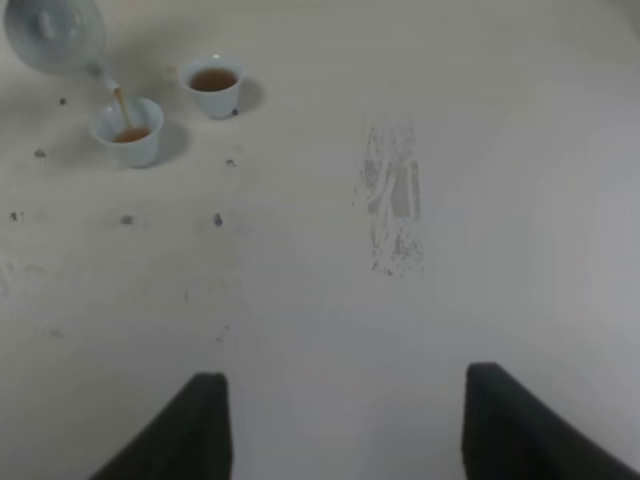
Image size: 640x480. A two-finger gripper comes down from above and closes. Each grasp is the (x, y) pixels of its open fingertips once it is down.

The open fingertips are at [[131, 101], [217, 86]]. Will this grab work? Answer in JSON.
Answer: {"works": false, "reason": "finger_hits_object"}

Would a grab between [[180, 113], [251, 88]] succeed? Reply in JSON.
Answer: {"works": true}

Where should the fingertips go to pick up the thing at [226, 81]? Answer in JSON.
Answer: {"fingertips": [[172, 105], [258, 94]]}

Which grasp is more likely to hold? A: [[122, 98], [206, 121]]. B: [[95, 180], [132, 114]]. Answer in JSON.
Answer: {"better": "B", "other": "misses"}

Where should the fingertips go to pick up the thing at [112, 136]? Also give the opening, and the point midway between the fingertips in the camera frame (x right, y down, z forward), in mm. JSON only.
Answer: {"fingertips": [[86, 160], [182, 135]], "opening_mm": 80, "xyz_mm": [-152, -80, 506]}

